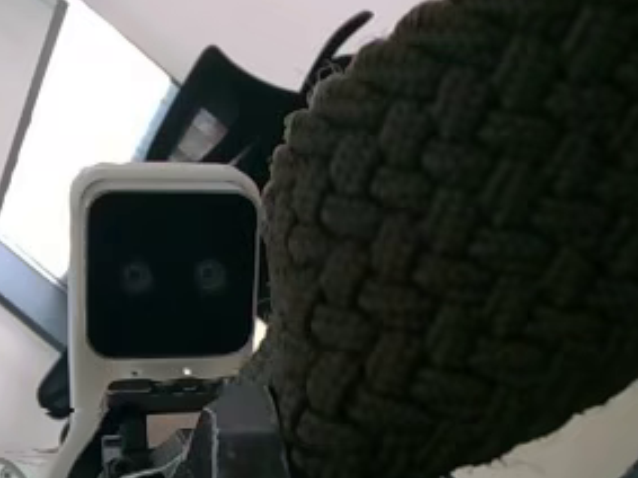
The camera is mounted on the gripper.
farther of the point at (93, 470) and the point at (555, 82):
the point at (93, 470)
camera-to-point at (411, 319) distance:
7.2 cm
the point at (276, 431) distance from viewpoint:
7.8 cm
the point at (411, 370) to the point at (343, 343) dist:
0.6 cm
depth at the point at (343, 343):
7.4 cm
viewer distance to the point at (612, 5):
6.9 cm
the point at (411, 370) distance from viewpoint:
7.2 cm
